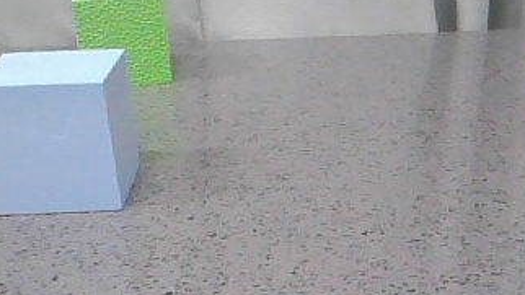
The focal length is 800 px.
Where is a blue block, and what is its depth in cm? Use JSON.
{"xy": [49, 113], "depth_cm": 35.0}
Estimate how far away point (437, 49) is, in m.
0.619
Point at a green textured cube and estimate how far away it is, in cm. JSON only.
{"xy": [119, 13], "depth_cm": 53.8}
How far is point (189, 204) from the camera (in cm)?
37.4
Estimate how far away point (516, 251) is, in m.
0.319
